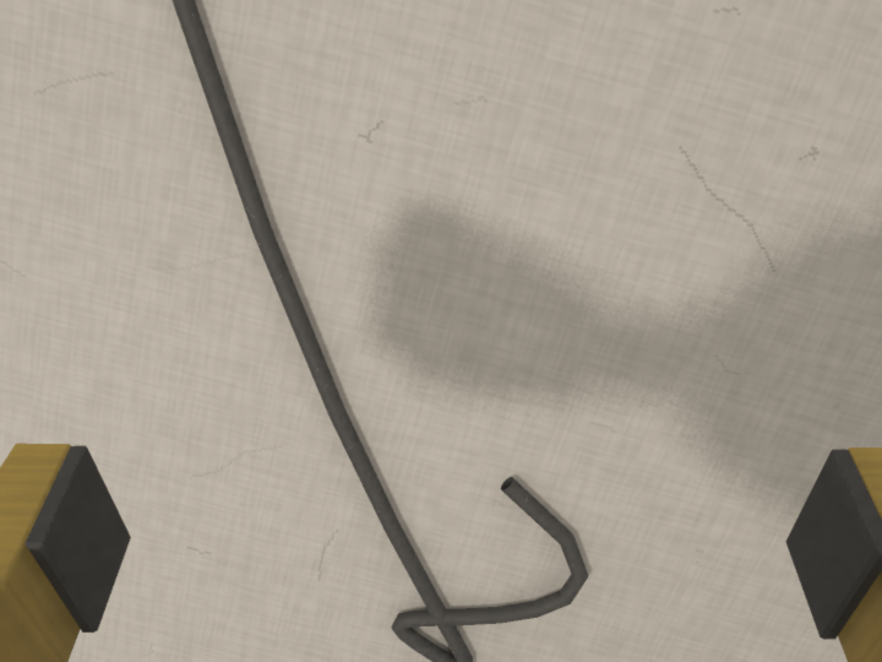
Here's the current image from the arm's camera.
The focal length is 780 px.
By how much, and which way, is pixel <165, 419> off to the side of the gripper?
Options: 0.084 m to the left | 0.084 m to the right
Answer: 0.084 m to the left
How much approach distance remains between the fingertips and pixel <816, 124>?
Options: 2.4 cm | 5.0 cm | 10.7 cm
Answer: 10.7 cm
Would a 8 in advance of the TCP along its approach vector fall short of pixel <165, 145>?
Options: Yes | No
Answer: No
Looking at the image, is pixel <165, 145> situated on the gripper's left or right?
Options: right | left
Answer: left
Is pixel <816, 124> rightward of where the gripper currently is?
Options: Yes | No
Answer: Yes
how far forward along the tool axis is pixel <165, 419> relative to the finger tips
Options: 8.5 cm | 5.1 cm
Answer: 8.5 cm
